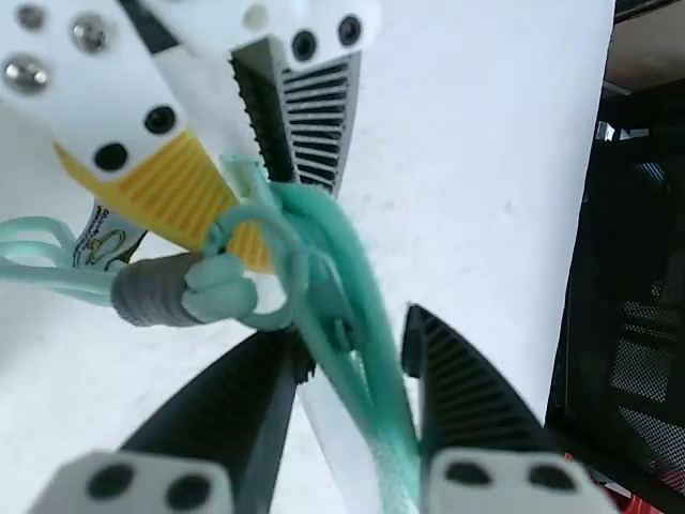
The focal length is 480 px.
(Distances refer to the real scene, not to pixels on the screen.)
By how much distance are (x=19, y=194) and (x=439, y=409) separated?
0.226 metres

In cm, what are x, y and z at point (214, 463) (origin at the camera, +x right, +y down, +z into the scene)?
(-2.3, 3.4, 8.1)

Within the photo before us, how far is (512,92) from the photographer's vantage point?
0.455m

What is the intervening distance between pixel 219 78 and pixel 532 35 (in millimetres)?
327

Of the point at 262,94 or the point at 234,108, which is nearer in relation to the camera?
the point at 262,94

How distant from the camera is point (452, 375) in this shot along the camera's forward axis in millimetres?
105

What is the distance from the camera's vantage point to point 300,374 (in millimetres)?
123

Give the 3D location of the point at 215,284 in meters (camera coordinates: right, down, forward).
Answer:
(-0.031, 0.006, 0.109)

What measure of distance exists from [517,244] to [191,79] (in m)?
0.345

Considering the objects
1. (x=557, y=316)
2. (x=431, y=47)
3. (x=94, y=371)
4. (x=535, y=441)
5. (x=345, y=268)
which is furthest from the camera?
(x=557, y=316)

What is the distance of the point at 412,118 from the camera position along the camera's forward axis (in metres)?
0.384

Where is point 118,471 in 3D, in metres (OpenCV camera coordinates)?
(-0.037, 0.033, 0.075)

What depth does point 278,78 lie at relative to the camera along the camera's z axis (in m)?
0.127

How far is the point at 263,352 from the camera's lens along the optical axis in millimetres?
117

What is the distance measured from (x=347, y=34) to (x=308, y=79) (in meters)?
0.016

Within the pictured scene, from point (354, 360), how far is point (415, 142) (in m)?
0.300

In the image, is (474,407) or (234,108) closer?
(474,407)

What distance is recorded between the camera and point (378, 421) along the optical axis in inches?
4.48

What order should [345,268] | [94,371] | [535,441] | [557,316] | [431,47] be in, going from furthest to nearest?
[557,316], [431,47], [94,371], [345,268], [535,441]

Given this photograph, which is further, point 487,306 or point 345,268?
point 487,306

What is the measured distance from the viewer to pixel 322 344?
116mm

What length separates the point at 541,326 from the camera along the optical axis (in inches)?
20.66
